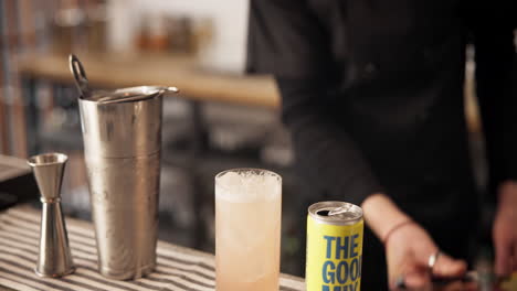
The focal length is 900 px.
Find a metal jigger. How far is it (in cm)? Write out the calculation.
Position in the image: (51, 216)
Edges: (48, 153), (55, 277)
Size in pixels = sqrt((55 - 48)^2 + (277 - 153)^2) = 124 px
Physical size: about 12.1 cm
Depth = focal length * physical size / size in pixels = 900 * 12.1 / 124 = 87.8 cm
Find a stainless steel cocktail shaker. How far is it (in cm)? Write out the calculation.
Position in the image: (124, 172)
Edges: (117, 90), (130, 278)
Size in pixels = sqrt((130 - 117)^2 + (278 - 90)^2) = 188 px
Physical size: about 17.9 cm
Depth = focal length * physical size / size in pixels = 900 * 17.9 / 188 = 85.7 cm
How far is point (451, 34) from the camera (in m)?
1.101
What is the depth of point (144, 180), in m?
0.861
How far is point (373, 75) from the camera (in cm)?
108.7
